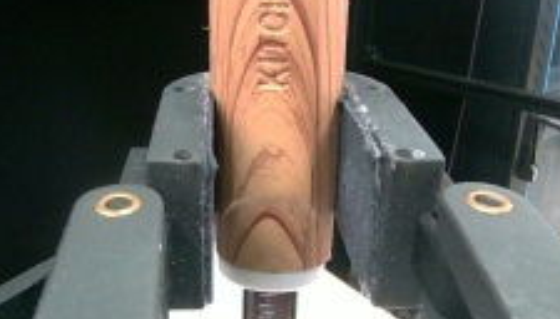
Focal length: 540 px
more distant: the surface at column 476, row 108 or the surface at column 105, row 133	The surface at column 476, row 108.
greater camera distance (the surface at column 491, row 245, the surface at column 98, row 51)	The surface at column 98, row 51.
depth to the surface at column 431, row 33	140 cm.
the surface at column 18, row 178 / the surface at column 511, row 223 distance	117 cm.
